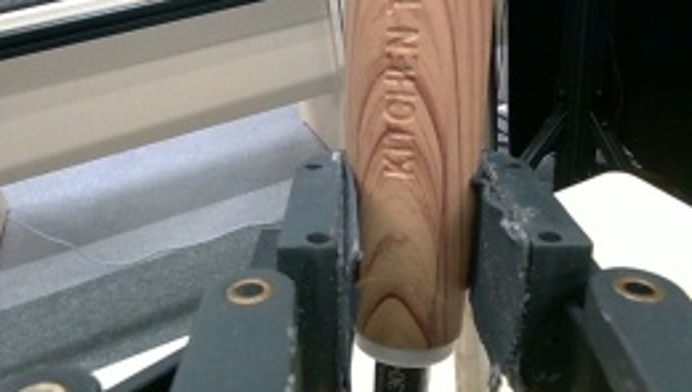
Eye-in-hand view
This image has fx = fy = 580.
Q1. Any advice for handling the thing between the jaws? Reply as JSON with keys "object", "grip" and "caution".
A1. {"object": "wood-grain cylinder with raised lettering", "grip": "close both jaws evenly on opposite sides", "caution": "rounded surface may roll or twist, so check the hold before moving fast"}

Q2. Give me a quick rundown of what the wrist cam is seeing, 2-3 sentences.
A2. Two dark gripper fingers are on either side of a wood-grain cylindrical object with raised lettering, held upright in the frame. Behind it there's grey carpet-like flooring and a beige panel on the left, with a white surface and dark stand-like structure on the right.

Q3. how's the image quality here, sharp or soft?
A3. Soft and a bit grainy

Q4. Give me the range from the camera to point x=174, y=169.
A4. Somewhere near 7.3 feet.

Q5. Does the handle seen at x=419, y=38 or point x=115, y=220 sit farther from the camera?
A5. It's point x=115, y=220.

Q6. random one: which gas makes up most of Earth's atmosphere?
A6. Nitrogen

